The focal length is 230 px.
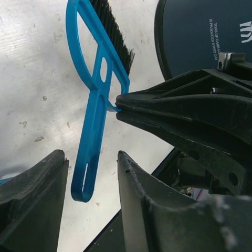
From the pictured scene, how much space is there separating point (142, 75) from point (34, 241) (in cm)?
34.6

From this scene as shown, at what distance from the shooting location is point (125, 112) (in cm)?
20.5

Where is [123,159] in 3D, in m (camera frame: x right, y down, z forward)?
(-0.002, 0.018, 0.123)

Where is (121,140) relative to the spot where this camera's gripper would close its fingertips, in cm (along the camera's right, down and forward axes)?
(1.6, 0.4, 19.8)

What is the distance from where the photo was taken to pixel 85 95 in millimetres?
290

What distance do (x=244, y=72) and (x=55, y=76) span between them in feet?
0.605

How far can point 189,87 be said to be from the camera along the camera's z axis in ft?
0.613

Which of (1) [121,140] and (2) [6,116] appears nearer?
(2) [6,116]

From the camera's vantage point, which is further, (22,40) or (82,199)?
(22,40)

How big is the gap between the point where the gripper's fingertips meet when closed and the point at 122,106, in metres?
0.068

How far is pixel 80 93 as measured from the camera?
0.282 meters

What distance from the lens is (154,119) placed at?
18.7 cm

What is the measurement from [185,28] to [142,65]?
0.095 meters

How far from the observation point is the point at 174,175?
45.8 cm

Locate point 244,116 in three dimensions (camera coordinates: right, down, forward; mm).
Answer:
(63, -5, 129)

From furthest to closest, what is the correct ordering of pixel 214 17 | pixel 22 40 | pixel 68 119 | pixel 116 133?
pixel 214 17 > pixel 116 133 > pixel 68 119 > pixel 22 40

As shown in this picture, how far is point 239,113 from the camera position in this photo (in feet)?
0.435

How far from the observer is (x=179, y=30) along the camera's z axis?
40.6 cm

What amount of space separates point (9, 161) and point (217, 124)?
18.2 cm

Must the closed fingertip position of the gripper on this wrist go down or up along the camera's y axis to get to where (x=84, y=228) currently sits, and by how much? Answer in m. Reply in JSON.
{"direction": "down", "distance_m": 0.113}

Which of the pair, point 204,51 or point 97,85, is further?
point 204,51

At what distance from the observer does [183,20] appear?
0.402m

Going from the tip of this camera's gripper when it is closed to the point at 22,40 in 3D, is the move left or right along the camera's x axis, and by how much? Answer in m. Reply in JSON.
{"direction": "left", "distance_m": 0.083}

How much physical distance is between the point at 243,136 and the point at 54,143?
188mm

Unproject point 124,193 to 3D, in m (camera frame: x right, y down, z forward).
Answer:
(-0.001, 0.031, 0.104)

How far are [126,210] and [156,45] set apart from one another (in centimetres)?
38.4

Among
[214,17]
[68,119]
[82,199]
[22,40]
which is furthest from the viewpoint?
[214,17]
